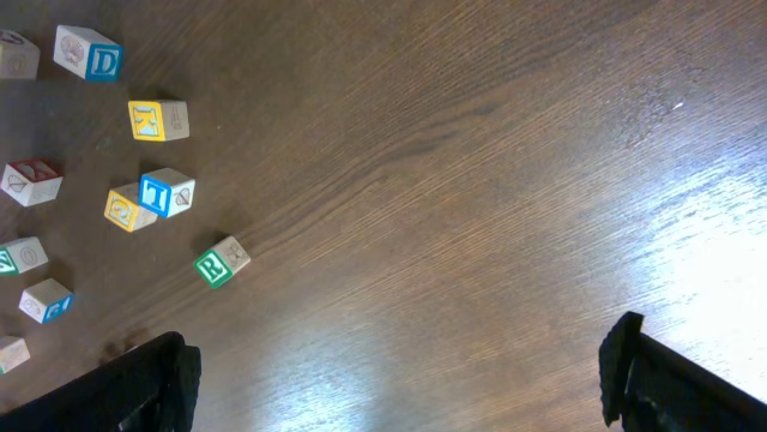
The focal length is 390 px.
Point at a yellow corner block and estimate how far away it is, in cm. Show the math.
Location: (145, 109)
Opposite edges: (144, 101), (150, 141)
Span in pixels = sqrt((150 - 144)^2 + (141 - 101)^2) = 40 px
True span: about 3.1 cm
Depth = focal length * true span / span in pixels = 390 * 3.1 / 40 = 30.2 cm
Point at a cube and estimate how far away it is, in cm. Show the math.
Location: (46, 298)
Opposite edges: (29, 288), (61, 312)
Span in pixels = sqrt((61 - 29)^2 + (312 - 288)^2) = 40 px
True span: about 4.1 cm
Depth = focal length * true span / span in pixels = 390 * 4.1 / 40 = 40.0 cm
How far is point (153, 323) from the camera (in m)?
0.422
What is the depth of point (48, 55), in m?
0.345
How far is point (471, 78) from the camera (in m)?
0.274
